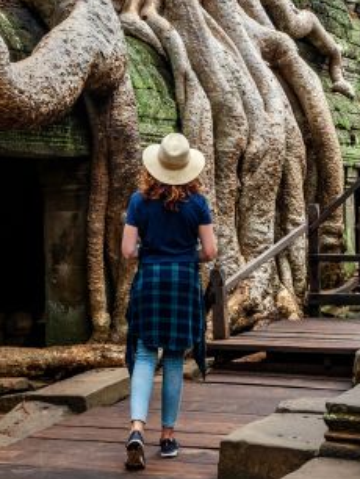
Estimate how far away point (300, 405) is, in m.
4.789
